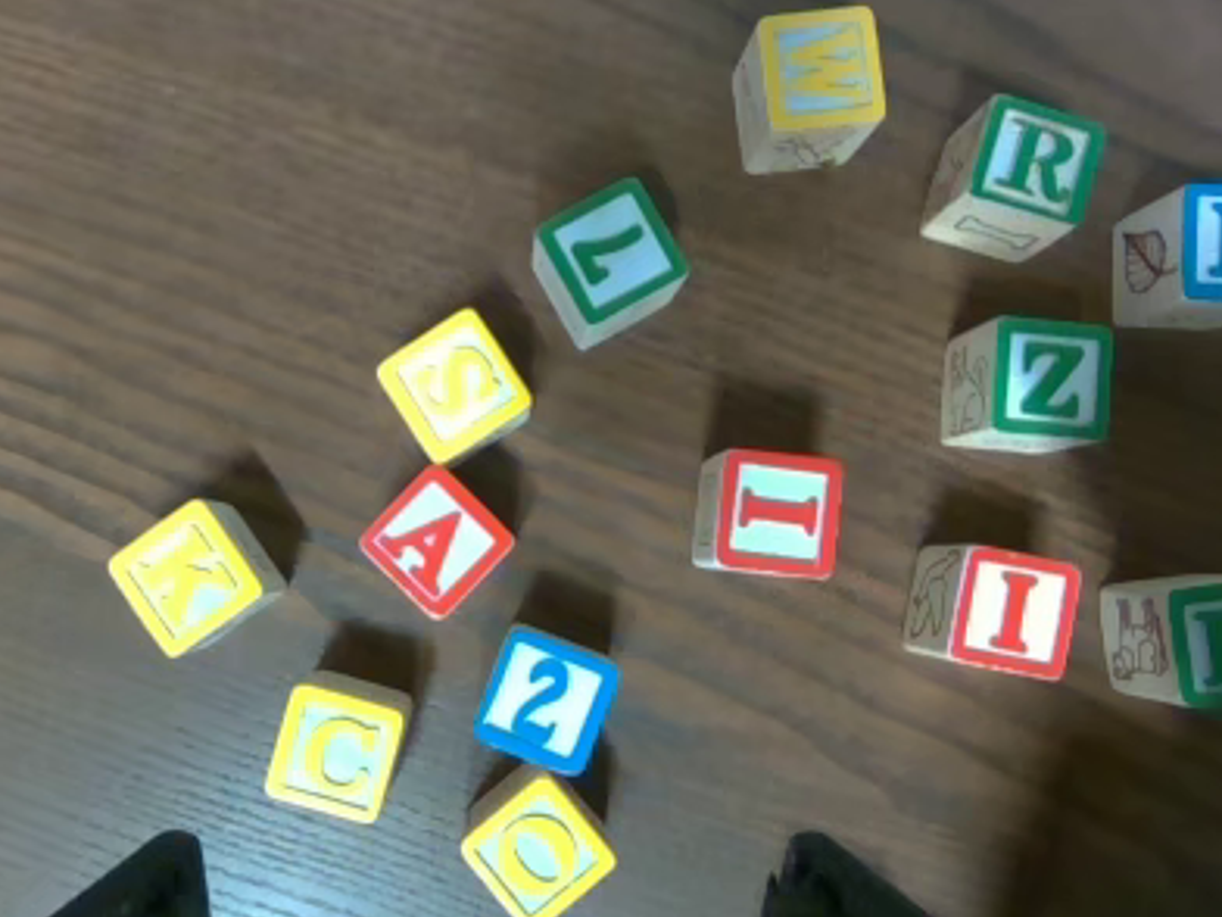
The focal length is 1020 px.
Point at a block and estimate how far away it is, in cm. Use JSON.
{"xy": [609, 263], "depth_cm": 25.7}
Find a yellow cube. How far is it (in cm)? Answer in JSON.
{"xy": [450, 378], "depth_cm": 25.7}
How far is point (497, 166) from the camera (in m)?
0.288
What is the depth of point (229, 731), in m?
0.286
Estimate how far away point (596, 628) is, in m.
0.285
